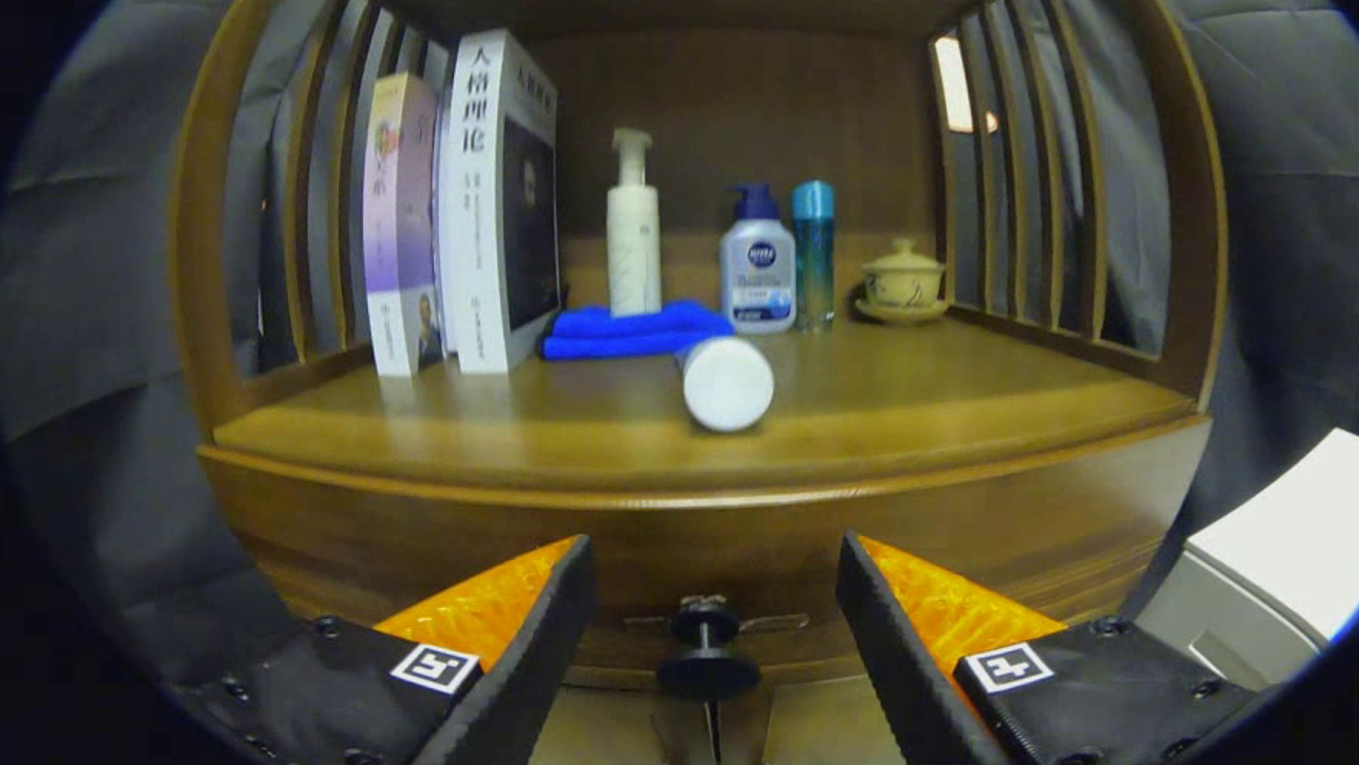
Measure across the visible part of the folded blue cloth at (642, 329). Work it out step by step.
Real span ≈ 13.0 cm
Edge pixels: (545, 336), (730, 324)
Span in pixels = √((730 - 545)² + (336 - 324)²) = 185 px
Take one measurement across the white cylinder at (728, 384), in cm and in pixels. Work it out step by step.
Real span ≈ 3.6 cm
Edge pixels: (682, 384), (774, 384)
Span in pixels = 774 - 682 = 92 px
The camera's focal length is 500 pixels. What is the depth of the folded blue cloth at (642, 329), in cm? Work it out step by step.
Depth = focal length × real span / span in pixels = 500 × 13.0 / 185 = 35.1 cm
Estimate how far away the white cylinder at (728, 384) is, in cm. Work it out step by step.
Depth = focal length × real span / span in pixels = 500 × 3.6 / 92 = 19.6 cm
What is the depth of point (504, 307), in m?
0.300
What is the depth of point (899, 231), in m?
0.493
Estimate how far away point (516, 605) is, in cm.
9.8
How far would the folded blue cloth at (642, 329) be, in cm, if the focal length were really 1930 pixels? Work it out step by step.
Depth = focal length × real span / span in pixels = 1930 × 13.0 / 185 = 135.6 cm
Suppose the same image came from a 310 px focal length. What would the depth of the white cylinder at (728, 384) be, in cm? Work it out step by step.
Depth = focal length × real span / span in pixels = 310 × 3.6 / 92 = 12.1 cm
